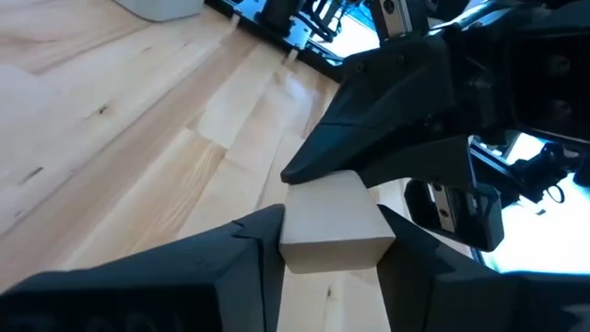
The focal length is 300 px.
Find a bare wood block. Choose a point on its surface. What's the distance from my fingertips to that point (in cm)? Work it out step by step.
Where the fingertips would meet: at (325, 221), depth ~ 11.0 cm
Bare wood block: at (336, 235), depth ~ 8.0 cm
Ahead = object depth - fingertip depth = 8.0 - 11.0 = -3.0 cm
Right of the fingertips ~ 0.0 cm
Down from the fingertips ~ -0.1 cm
Total distance = sqrt(ahead**2 + right**2 + down**2) = sqrt((-3.0)**2 + 0.0**2 + (-0.1)**2) = 3.0 cm
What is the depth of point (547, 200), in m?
0.614
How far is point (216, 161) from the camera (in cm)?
26.3
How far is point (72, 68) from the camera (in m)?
0.254
